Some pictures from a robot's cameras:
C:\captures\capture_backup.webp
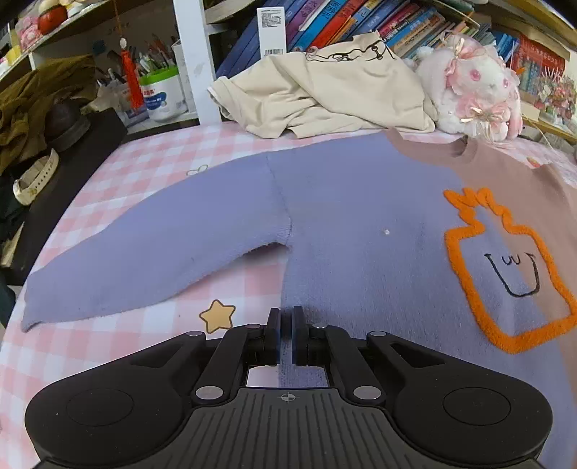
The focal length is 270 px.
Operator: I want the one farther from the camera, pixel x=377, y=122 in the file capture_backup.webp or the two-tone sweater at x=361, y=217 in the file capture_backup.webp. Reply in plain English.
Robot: Comparing how far pixel x=377, y=122 in the file capture_backup.webp and the two-tone sweater at x=361, y=217 in the file capture_backup.webp are from the camera, the farther is pixel x=377, y=122 in the file capture_backup.webp.
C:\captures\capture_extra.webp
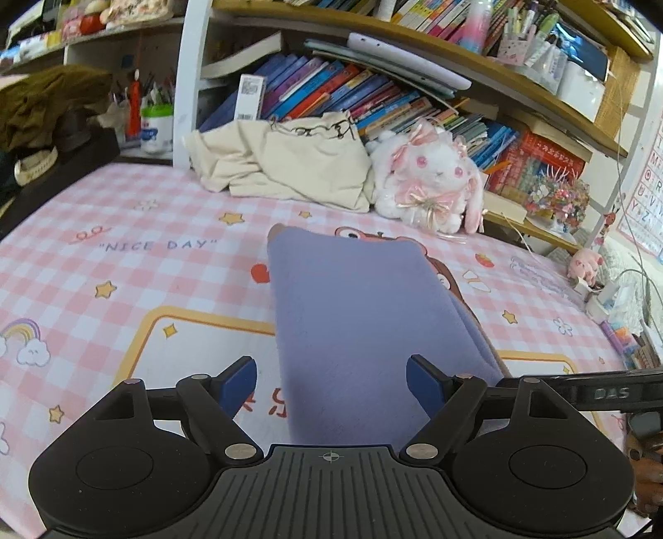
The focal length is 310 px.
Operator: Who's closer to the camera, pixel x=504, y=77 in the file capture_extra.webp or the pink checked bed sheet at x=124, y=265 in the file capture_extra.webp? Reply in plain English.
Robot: Out of pixel x=504, y=77 in the file capture_extra.webp and the pink checked bed sheet at x=124, y=265 in the file capture_extra.webp, closest to the camera is the pink checked bed sheet at x=124, y=265 in the file capture_extra.webp.
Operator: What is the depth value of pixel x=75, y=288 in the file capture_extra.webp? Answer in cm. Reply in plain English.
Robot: Pixel x=75, y=288 in the file capture_extra.webp sits 24.5 cm from the camera.
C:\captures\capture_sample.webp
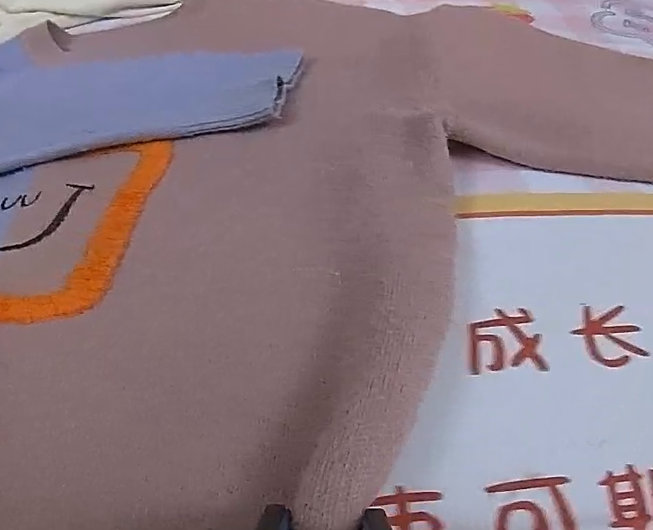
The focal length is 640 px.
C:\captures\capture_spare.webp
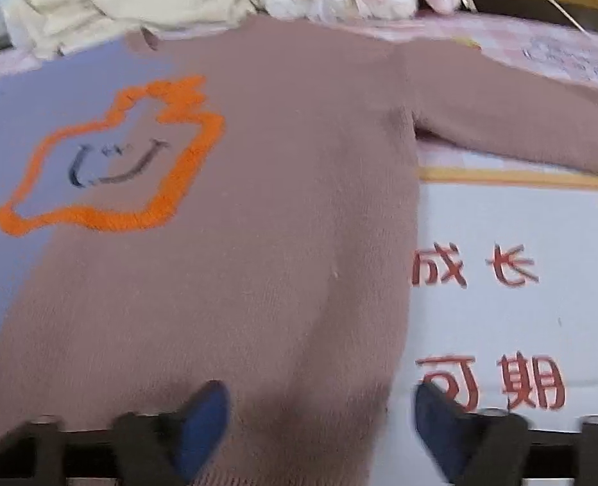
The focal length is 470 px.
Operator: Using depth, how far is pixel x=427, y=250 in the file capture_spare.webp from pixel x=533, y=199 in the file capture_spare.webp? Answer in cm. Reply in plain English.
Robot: The distance from pixel x=427, y=250 in the file capture_spare.webp to pixel x=533, y=199 in the file capture_spare.webp is 7.9 cm.
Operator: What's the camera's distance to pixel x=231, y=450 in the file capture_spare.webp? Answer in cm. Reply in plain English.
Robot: The camera is separated from pixel x=231, y=450 in the file capture_spare.webp by 15.7 cm.
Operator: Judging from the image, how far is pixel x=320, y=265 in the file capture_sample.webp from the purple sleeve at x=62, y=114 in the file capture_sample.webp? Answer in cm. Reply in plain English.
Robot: As the crow flies, pixel x=320, y=265 in the file capture_sample.webp to the purple sleeve at x=62, y=114 in the file capture_sample.webp is 18.7 cm.
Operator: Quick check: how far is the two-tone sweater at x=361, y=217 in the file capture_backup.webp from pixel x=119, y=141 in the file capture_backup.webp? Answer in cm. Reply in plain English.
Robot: The distance of the two-tone sweater at x=361, y=217 in the file capture_backup.webp from pixel x=119, y=141 in the file capture_backup.webp is about 46.4 cm.
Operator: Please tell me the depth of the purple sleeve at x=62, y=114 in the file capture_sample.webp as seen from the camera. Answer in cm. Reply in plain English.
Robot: Seen from the camera, the purple sleeve at x=62, y=114 in the file capture_sample.webp lies at a depth of 32.0 cm.
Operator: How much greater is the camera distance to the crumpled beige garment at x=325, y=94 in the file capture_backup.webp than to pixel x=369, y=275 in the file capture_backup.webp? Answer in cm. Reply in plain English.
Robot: Relative to pixel x=369, y=275 in the file capture_backup.webp, the crumpled beige garment at x=325, y=94 in the file capture_backup.webp is further back by 16.4 cm.
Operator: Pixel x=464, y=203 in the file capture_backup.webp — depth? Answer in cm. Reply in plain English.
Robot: The camera sees pixel x=464, y=203 in the file capture_backup.webp at a depth of 22.4 cm.
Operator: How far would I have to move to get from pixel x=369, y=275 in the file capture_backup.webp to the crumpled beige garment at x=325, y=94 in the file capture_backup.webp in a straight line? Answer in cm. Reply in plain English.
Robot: Measured in 3D, the distance from pixel x=369, y=275 in the file capture_backup.webp to the crumpled beige garment at x=325, y=94 in the file capture_backup.webp is 29.1 cm.
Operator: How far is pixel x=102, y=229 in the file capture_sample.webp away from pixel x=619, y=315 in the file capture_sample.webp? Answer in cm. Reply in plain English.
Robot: Measured point to point, pixel x=102, y=229 in the file capture_sample.webp and pixel x=619, y=315 in the file capture_sample.webp are 20.0 cm apart.
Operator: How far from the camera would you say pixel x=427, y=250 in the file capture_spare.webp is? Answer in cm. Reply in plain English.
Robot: From the lens, pixel x=427, y=250 in the file capture_spare.webp is about 22.7 cm away.
